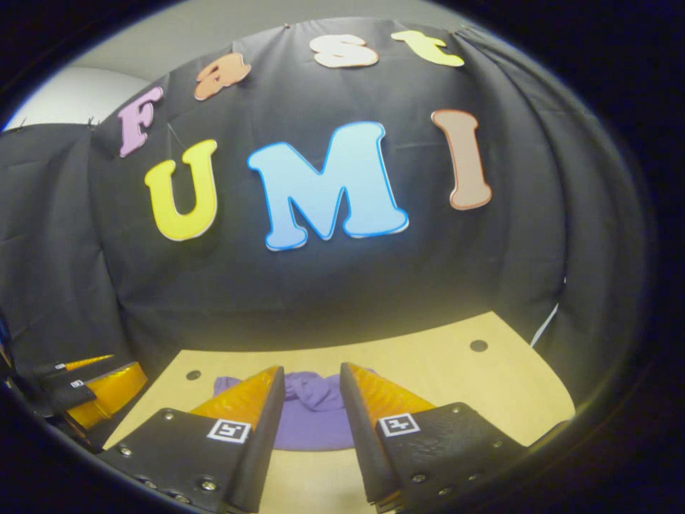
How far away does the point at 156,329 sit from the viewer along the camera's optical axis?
66.4 centimetres

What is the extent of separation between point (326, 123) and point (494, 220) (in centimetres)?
56.8

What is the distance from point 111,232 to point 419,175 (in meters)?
1.088

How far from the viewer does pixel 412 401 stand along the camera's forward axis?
3.45 inches

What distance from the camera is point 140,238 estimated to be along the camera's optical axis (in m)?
0.558

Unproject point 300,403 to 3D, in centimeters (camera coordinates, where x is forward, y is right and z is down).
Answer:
(45.0, -8.6, 40.8)

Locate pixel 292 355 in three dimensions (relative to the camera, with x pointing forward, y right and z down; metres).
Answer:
(0.668, -0.151, 0.361)

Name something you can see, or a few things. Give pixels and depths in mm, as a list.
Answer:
- table (462, 371): 487 mm

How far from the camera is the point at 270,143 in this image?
487 millimetres

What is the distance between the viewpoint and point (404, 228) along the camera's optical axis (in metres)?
0.572

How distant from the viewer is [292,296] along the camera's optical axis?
2.044ft

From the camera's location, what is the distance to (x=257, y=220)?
0.552 m

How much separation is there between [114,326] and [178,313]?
0.481 m

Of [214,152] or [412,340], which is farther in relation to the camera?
[412,340]

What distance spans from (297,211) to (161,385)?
0.779 metres

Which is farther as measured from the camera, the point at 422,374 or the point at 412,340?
the point at 412,340

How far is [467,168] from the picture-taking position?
51.9 centimetres
